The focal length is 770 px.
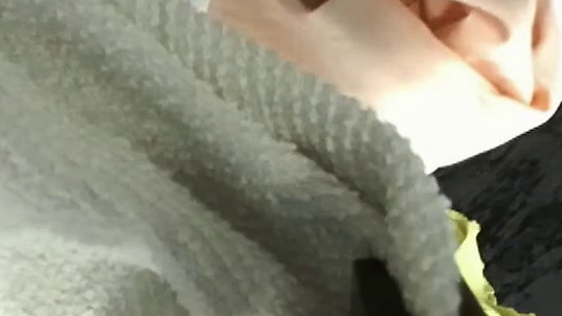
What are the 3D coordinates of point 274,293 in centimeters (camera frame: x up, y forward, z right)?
(-2.8, 15.7, -0.1)

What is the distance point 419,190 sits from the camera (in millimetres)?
150

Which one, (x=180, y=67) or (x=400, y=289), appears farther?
(x=180, y=67)

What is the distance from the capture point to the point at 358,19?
1.047 ft

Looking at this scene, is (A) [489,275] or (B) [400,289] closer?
(B) [400,289]

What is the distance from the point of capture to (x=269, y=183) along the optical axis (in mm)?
164

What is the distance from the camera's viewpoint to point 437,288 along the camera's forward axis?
0.457 ft

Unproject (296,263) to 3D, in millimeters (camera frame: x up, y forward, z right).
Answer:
(-22, 162, 3)

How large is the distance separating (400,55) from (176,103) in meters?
0.172

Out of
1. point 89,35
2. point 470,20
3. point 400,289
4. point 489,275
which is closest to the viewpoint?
point 400,289

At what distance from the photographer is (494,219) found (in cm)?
52.6

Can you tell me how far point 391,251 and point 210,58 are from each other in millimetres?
60

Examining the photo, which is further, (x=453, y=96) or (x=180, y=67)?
(x=453, y=96)

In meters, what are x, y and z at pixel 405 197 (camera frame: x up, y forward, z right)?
(-0.008, 0.151, 0.024)

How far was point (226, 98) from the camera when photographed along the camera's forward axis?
6.82 inches

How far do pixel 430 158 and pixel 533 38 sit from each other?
69 millimetres

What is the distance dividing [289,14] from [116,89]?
0.154m

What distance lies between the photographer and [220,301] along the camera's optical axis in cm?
15.8

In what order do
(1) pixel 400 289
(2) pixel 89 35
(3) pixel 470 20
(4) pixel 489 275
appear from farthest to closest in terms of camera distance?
1. (4) pixel 489 275
2. (3) pixel 470 20
3. (2) pixel 89 35
4. (1) pixel 400 289

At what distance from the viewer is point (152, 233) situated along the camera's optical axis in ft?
0.538

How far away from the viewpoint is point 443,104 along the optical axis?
0.333 metres

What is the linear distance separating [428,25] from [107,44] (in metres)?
0.185
